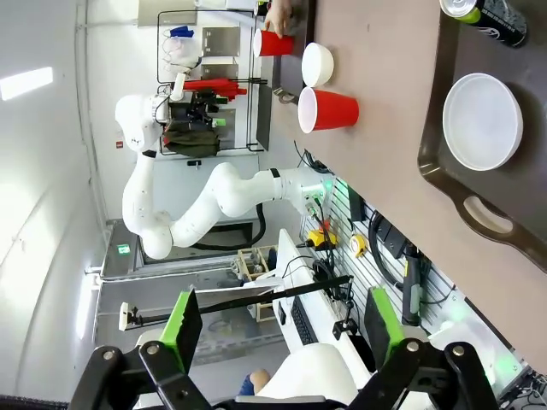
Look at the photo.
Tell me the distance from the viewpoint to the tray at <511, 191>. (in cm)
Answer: ~30.4 centimeters.
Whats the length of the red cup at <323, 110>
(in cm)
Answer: ~12.9 centimeters.
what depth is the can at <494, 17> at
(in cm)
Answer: ~20.4 centimeters.
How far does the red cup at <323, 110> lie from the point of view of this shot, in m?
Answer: ~0.582 meters.
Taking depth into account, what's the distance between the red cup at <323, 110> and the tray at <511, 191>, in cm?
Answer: ~38.3 centimeters.
